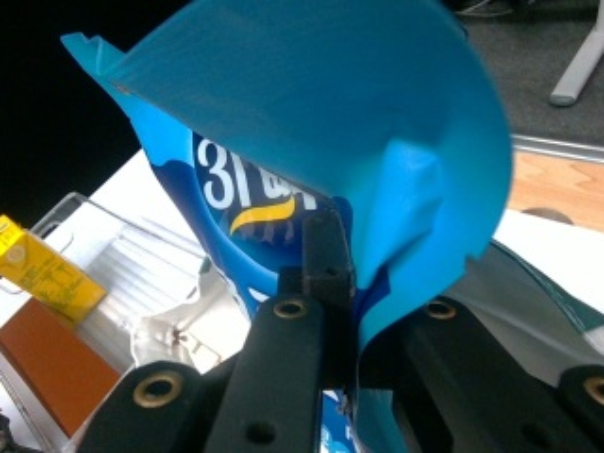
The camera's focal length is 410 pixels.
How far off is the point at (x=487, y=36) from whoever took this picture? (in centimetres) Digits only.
160

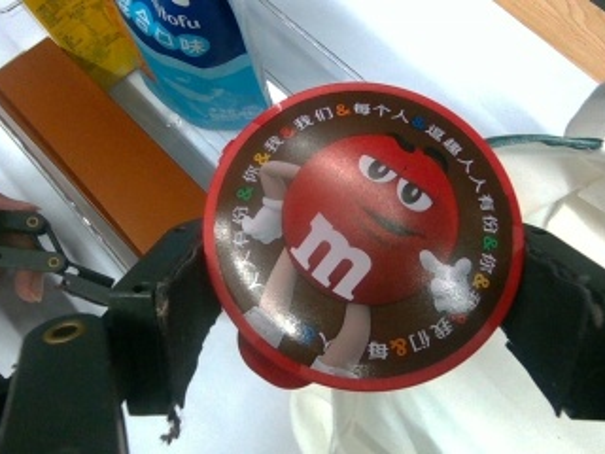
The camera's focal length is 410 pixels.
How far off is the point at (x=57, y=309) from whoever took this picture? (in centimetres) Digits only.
27

